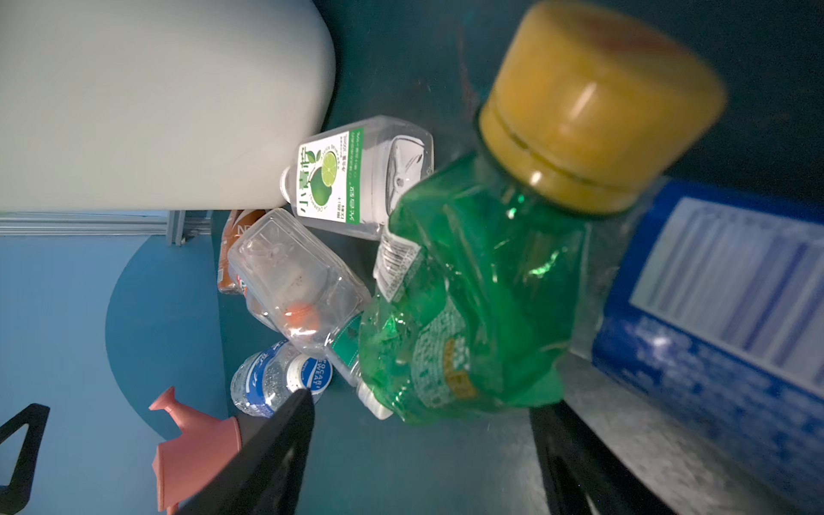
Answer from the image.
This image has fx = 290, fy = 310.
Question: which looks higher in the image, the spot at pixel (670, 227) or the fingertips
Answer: the spot at pixel (670, 227)

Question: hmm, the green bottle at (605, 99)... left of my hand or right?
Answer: right

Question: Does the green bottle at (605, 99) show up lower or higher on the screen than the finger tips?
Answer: higher

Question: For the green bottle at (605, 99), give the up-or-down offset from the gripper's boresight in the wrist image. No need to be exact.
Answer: 9 cm up

